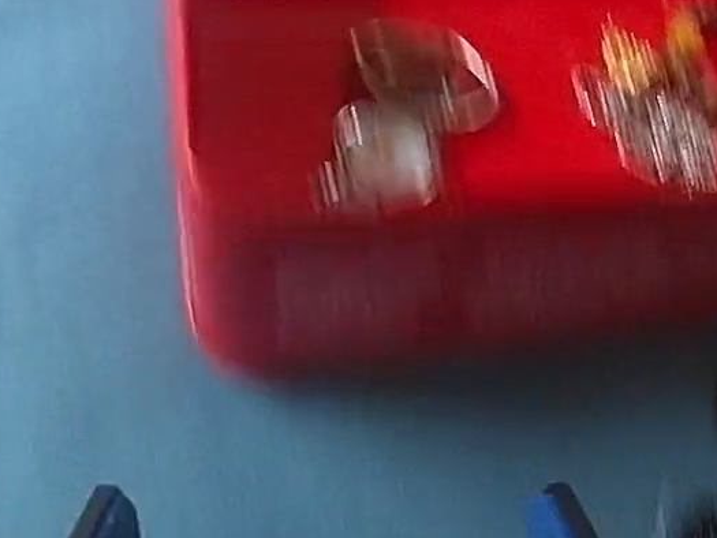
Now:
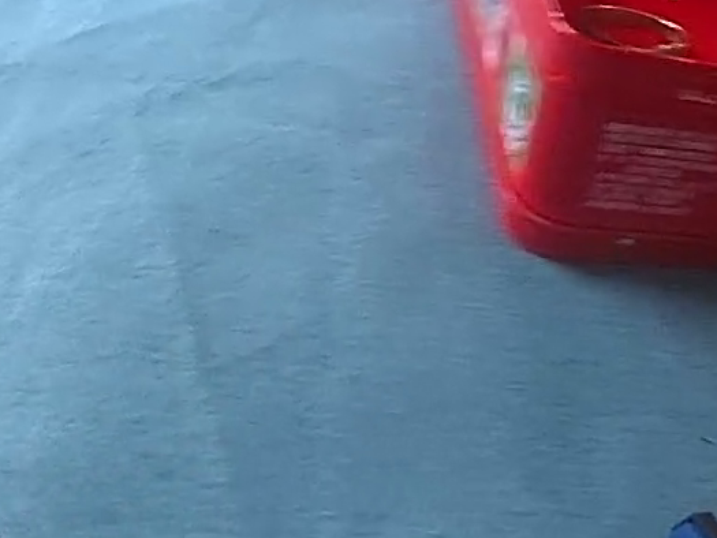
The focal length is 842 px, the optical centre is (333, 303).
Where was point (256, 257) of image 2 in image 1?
out of view
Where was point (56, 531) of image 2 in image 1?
out of view
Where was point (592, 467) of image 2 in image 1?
out of view
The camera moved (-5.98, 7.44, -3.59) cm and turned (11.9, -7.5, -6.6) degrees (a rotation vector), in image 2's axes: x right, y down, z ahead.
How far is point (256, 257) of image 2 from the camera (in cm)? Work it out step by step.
Same point in image 1: out of view, so can't triangulate
Estimated depth ≈ 22.3 cm
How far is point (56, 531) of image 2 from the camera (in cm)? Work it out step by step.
Same point in image 1: out of view, so can't triangulate
Estimated depth ≈ 16.4 cm
